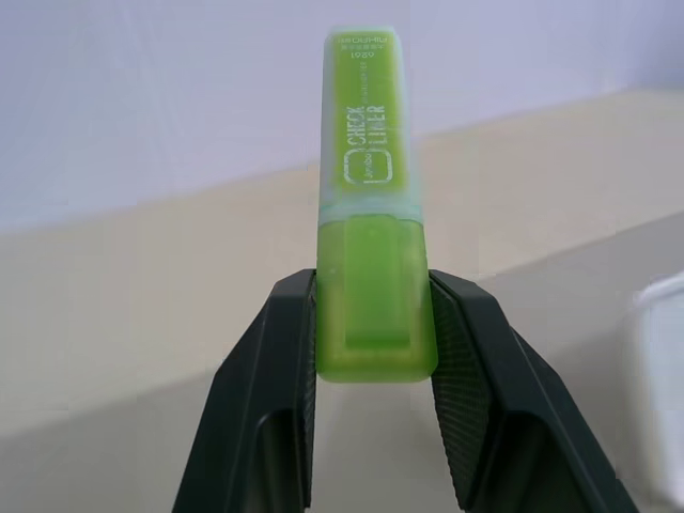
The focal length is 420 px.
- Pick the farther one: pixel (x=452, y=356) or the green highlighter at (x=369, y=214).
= green highlighter at (x=369, y=214)
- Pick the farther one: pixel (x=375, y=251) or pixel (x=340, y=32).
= pixel (x=340, y=32)
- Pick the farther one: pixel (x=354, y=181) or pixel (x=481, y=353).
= pixel (x=354, y=181)
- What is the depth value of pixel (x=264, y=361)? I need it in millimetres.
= 66
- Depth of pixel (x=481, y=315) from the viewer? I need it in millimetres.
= 72
